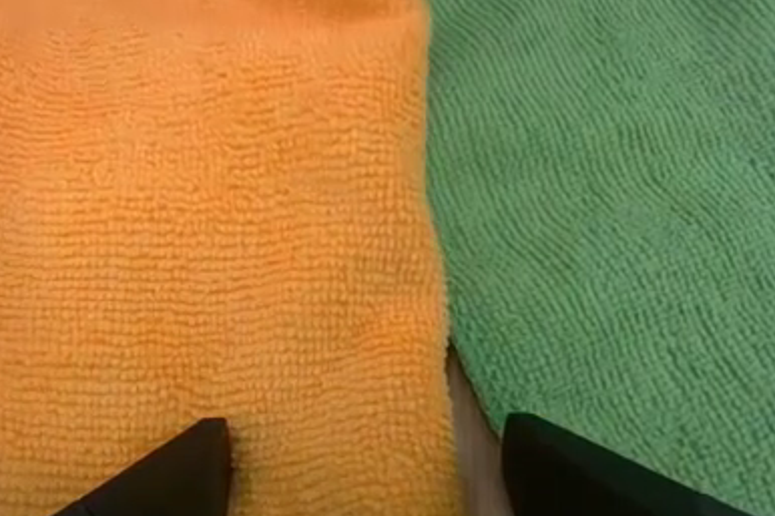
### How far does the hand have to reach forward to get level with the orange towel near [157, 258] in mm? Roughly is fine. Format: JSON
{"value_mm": 21}

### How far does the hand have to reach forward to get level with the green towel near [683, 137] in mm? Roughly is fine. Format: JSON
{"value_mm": 48}

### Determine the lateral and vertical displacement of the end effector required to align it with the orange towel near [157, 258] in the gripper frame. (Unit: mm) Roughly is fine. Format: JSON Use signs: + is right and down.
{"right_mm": -37, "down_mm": -27}

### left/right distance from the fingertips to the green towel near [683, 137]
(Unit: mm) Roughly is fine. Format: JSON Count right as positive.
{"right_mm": 71}

